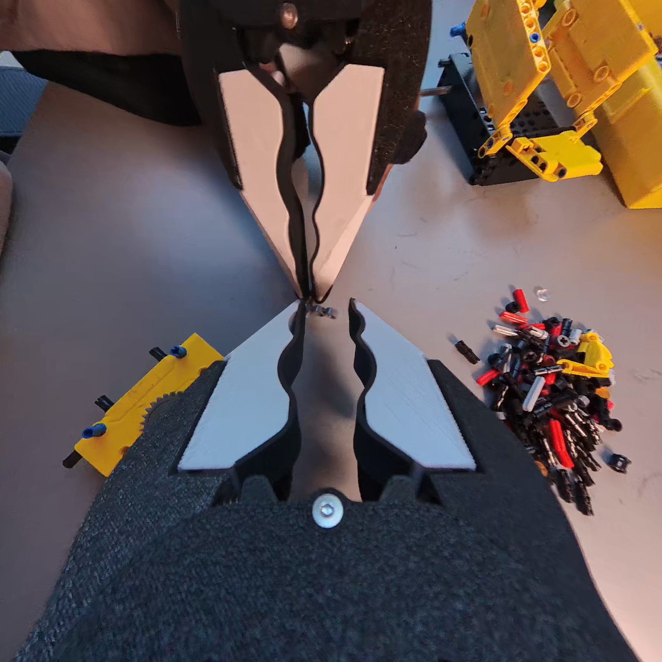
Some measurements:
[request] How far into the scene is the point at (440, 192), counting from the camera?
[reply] 20.6 centimetres.
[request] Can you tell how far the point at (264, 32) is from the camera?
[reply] 9.8 centimetres.
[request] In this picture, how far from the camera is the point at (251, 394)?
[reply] 8.1 centimetres.
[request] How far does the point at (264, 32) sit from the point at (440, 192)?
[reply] 15.1 centimetres.
